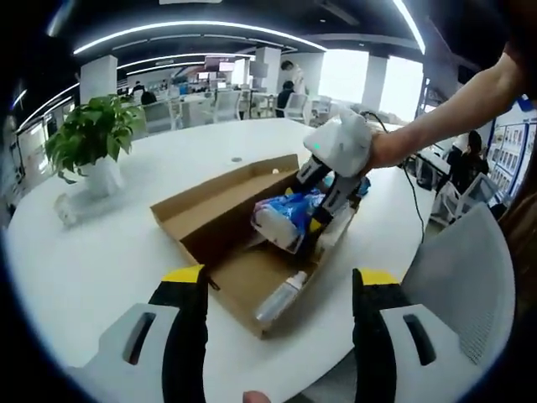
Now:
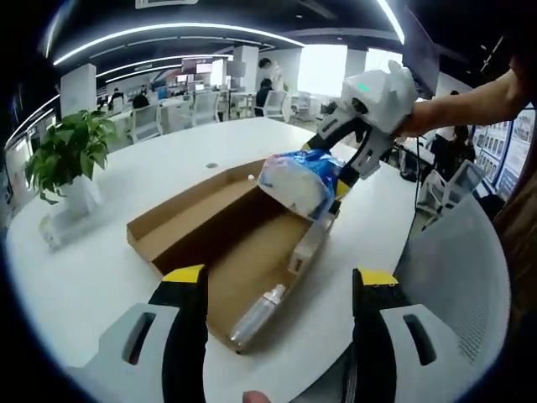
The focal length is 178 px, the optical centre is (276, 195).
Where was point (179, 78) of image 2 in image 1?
[201, 75]
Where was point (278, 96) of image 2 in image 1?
[300, 99]
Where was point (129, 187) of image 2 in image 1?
[152, 174]
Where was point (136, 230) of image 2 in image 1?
[160, 212]
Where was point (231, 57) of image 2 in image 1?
[253, 57]
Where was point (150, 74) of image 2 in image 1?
[172, 69]
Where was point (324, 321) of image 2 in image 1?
[340, 311]
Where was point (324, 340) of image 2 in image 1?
[339, 329]
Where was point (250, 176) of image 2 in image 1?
[274, 170]
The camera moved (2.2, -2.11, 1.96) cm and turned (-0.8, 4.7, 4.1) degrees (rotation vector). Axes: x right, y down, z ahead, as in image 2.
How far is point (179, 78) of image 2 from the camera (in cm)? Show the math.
Match in image 1: (201, 75)
Lens distortion: too large to triangulate
Estimated depth ≈ 389.2 cm
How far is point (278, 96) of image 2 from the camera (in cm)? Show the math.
Match in image 1: (300, 99)
Lens distortion: too large to triangulate
Estimated depth ≈ 285.3 cm
